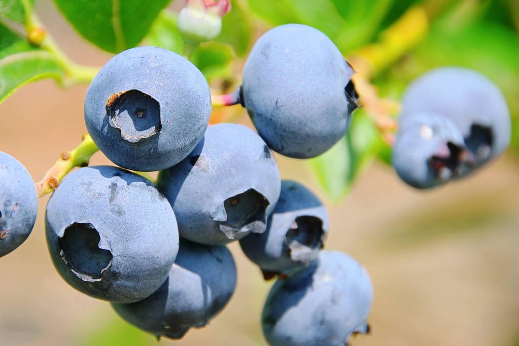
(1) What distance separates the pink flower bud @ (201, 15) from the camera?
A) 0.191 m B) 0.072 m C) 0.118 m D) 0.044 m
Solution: C
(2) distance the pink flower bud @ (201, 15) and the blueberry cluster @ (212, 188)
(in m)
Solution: 0.024 m.
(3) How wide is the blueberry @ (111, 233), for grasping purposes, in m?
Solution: 0.016 m.
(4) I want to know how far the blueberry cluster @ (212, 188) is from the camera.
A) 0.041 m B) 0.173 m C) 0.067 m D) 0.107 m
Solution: D
